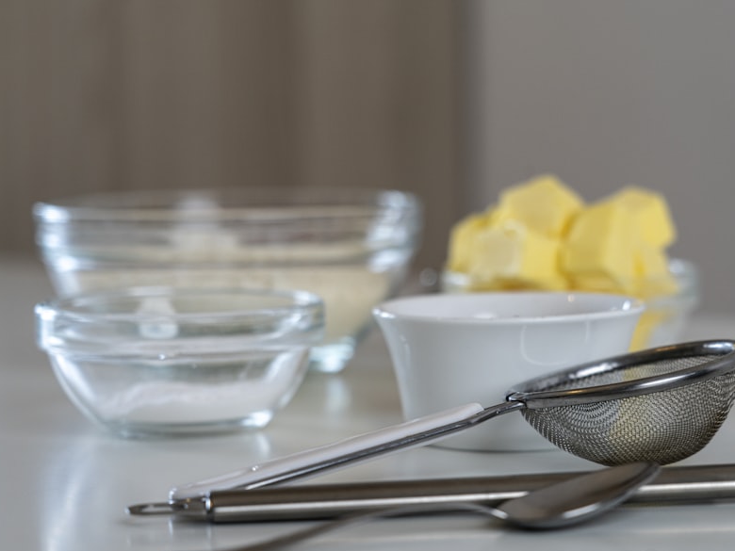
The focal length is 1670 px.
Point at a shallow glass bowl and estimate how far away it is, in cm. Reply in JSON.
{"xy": [179, 355], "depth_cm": 54.4}
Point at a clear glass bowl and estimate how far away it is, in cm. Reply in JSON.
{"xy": [239, 248], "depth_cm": 64.6}
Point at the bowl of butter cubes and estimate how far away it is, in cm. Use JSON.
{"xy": [578, 251], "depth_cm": 63.2}
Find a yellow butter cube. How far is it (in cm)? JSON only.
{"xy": [515, 257], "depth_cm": 62.8}
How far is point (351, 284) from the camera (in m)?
0.65
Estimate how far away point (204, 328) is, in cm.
54.8
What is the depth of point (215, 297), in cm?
60.5
